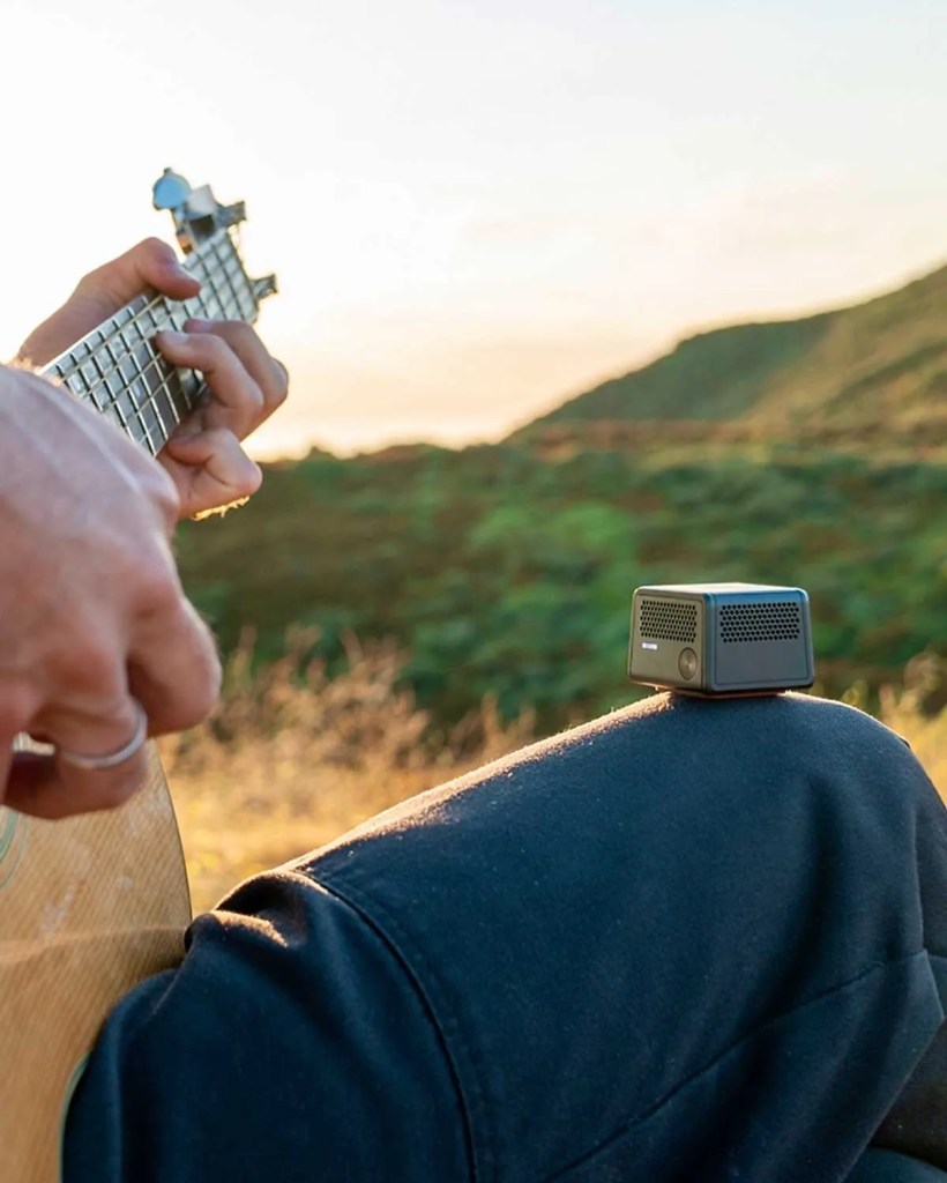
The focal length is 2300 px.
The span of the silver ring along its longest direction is 2.1cm.
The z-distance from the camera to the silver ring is 58.1cm.
